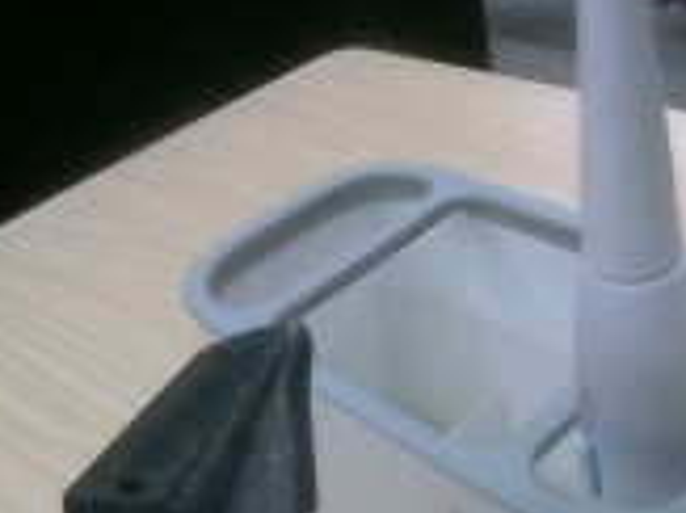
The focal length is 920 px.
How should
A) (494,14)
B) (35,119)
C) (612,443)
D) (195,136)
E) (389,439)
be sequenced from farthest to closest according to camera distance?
(494,14) → (35,119) → (195,136) → (389,439) → (612,443)

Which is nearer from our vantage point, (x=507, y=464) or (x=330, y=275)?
(x=507, y=464)

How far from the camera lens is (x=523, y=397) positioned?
0.265m

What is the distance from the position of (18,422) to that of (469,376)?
0.680 ft

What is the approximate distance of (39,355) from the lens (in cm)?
43.3

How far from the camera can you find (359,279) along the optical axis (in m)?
0.232

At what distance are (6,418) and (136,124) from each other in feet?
2.228

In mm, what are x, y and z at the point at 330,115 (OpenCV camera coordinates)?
(-4, -85, 575)

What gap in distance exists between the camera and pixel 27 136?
0.971m

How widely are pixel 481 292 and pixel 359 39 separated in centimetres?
100.5

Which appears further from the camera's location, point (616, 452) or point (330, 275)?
point (330, 275)

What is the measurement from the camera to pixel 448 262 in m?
0.253

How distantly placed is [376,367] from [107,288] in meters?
0.222

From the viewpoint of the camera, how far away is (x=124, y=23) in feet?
3.312

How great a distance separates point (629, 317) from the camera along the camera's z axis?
13.8cm

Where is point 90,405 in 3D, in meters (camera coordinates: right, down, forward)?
(-0.099, 0.061, 0.393)

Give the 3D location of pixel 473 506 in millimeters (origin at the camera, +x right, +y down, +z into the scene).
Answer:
(24, 45, 161)

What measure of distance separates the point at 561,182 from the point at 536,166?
0.075ft

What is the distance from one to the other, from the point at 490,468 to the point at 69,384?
0.940ft

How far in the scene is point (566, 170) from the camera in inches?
18.14

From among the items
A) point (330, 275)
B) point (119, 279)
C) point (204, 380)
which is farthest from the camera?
point (119, 279)

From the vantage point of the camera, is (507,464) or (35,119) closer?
(507,464)

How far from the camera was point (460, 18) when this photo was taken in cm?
131.5
